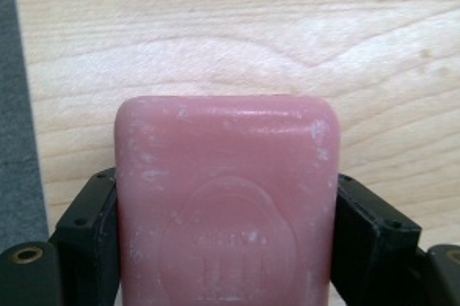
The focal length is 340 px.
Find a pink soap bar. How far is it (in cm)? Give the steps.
Location: (228, 159)
Opposite edges: (121, 236), (332, 236)
Size in the image = 332 - 121 = 211 px
True size: about 4.8 cm
Depth = focal length * true size / size in the image = 340 * 4.8 / 211 = 7.7 cm
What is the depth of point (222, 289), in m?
0.076
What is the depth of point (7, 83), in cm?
75.5
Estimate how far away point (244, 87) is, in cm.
10.9
